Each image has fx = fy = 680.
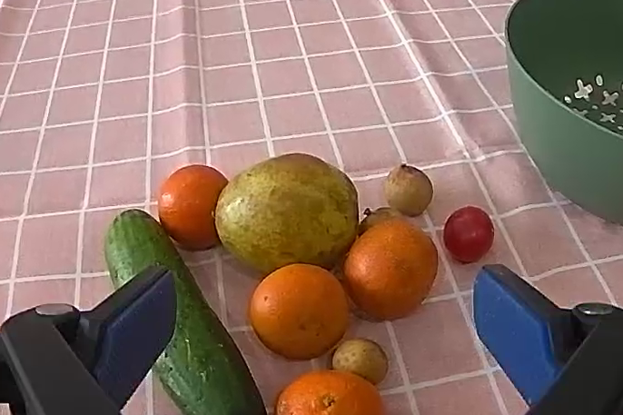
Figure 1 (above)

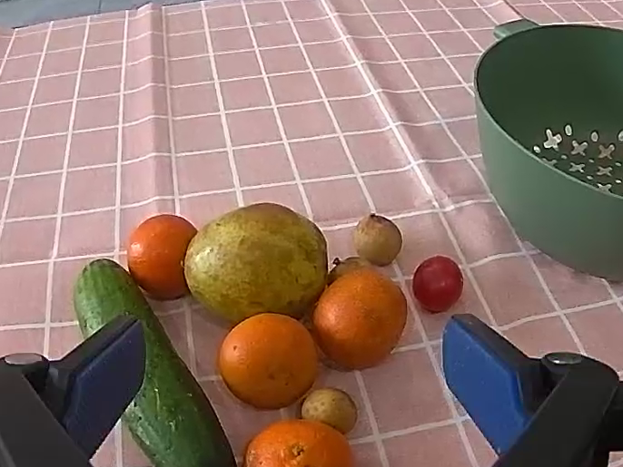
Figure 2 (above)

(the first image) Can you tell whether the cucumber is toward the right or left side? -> left
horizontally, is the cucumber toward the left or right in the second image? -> left
